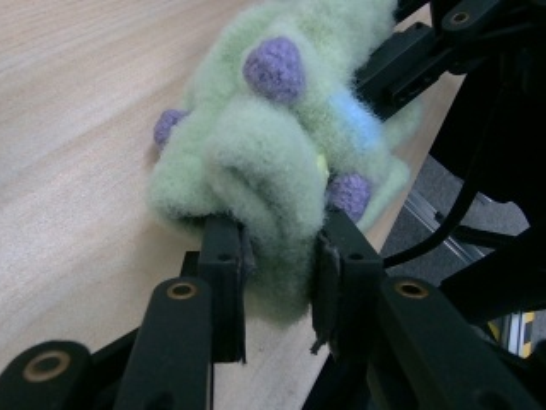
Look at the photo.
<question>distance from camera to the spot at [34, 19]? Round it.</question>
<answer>Around 13 cm</answer>
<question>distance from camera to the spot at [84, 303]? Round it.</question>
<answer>Around 10 cm</answer>
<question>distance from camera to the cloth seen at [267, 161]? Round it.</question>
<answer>Around 8 cm</answer>
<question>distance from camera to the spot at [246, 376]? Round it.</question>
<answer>Around 11 cm</answer>
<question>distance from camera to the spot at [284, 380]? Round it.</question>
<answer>Around 12 cm</answer>
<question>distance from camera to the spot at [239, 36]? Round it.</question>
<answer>Around 11 cm</answer>
